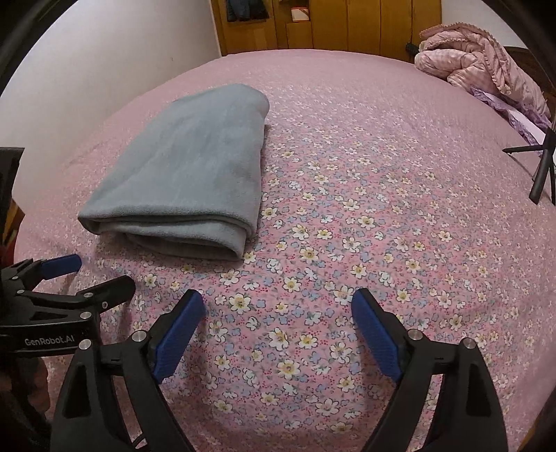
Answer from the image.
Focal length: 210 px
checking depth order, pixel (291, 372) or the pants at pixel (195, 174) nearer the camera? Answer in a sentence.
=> Of pixel (291, 372) and the pants at pixel (195, 174), the lower depth value goes to pixel (291, 372).
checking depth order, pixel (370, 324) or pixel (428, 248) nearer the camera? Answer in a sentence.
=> Of pixel (370, 324) and pixel (428, 248), the lower depth value goes to pixel (370, 324).
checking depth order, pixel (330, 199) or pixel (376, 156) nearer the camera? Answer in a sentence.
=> Of pixel (330, 199) and pixel (376, 156), the lower depth value goes to pixel (330, 199).
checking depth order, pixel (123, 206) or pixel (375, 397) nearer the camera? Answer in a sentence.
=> Of pixel (123, 206) and pixel (375, 397), the lower depth value goes to pixel (375, 397).
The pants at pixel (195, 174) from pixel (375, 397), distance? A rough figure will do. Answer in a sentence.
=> The real-world distance between the pants at pixel (195, 174) and pixel (375, 397) is approximately 16 cm.
